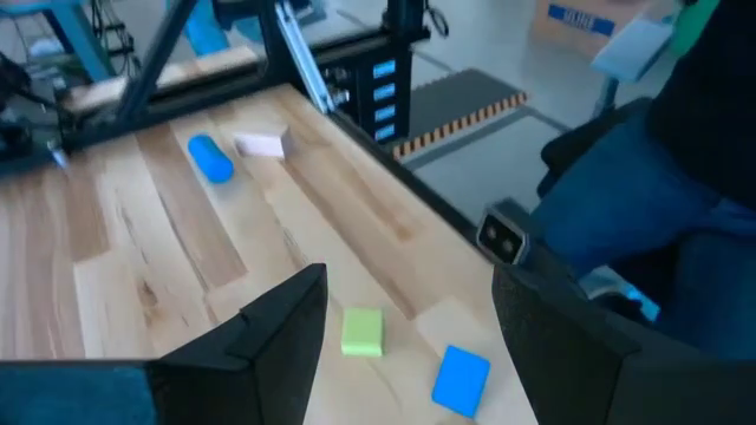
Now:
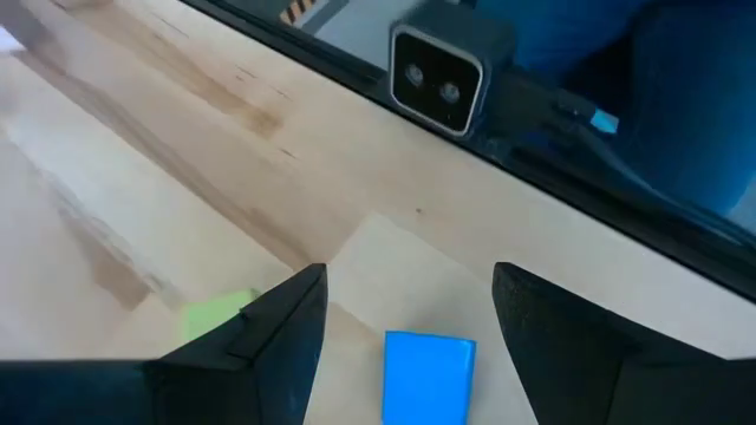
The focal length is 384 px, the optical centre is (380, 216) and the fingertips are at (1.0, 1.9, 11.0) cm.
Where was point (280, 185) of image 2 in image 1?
[404, 269]
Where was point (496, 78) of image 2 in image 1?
[532, 245]
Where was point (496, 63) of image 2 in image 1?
[532, 237]
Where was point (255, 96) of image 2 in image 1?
[401, 218]
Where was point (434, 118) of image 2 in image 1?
[496, 256]
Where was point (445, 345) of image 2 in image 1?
[474, 359]
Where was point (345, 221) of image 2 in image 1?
[434, 296]
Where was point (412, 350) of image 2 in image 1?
[456, 362]
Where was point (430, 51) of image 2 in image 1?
[501, 225]
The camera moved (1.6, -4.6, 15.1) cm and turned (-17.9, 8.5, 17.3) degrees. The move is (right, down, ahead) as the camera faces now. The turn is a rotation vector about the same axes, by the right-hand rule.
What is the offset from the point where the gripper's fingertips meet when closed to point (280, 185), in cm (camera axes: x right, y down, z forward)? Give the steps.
Same point in image 1: (404, 269)
Lens distortion: small
Corrected for the turn = (404, 269) rotated by (17.9, -8.5, -17.3) degrees = (344, 149)
Shift in x = 344 − 280 = 64 px
Pixels from centre = 344 − 380 = -36 px
Depth = (focal length × move right − pixels from centre × move ahead) / shift = (384 × 1.6 − (-36) × 15.1) / 64 = (614.4 − (-543.6)) / 64 = 1158 / 64 = 18.1 cm
Right of the camera = (x − centre x) × depth / focal length = (280 − 380) × 18.1 / 384 = -4.7 cm
Down from the camera = (y − centre y) × depth / focal length = (185 − 216) × 18.1 / 384 = -1.5 cm
Offset = (right, down, depth) − fingertips = (-4.7, -1.5, 18.1) − (1.0, 1.9, 11.0) = (-5.7, -3.4, 7.1) cm
Between the fingers? no
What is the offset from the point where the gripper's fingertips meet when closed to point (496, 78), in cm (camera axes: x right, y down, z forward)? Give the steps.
Same point in image 1: (532, 245)
Lens distortion: small
Corrected for the turn = (532, 245) rotated by (17.9, -8.5, -17.3) degrees = (458, 88)
Shift in x = 458 − 496 = -38 px
Pixels from centre = 458 − 380 = 78 px
Depth = (focal length × move right − pixels from centre × move ahead) / shift = (384 × 1.6 − 78 × 15.1) / (-38) = (614.4 − 1177.8) / (-38) = -563.4 / (-38) = 14.8 cm
Right of the camera = (x − centre x) × depth / focal length = (496 − 380) × 14.8 / 384 = 4.5 cm
Down from the camera = (y − centre y) × depth / focal length = (78 − 216) × 14.8 / 384 = -5.3 cm
Offset = (right, down, depth) − fingertips = (4.5, -5.3, 14.8) − (1.0, 1.9, 11.0) = (3.5, -7.2, 3.8) cm
Between the fingers? no
